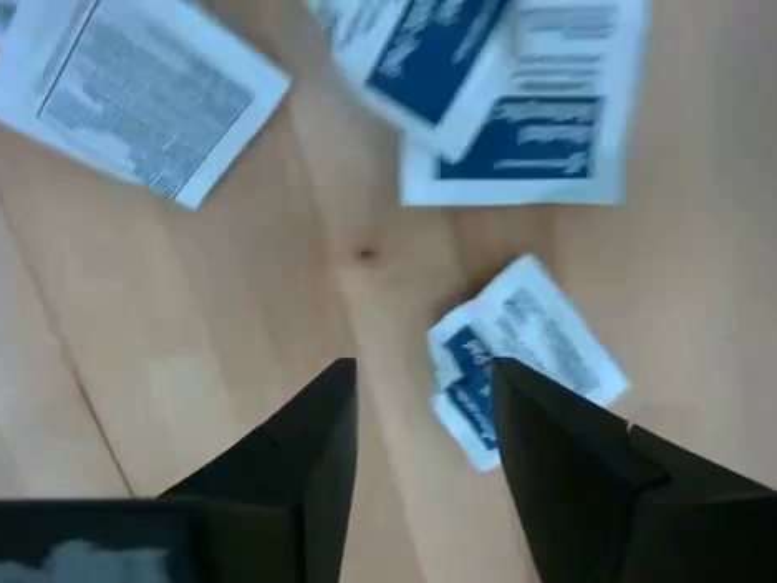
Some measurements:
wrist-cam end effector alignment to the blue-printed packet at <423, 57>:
0.2 centimetres to the left, 6.4 centimetres up
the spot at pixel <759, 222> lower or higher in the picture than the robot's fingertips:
higher
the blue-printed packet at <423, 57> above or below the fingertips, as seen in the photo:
above
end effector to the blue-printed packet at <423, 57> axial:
3.8 centimetres
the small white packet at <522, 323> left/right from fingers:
2.6 centimetres to the right
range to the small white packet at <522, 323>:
14.5 centimetres
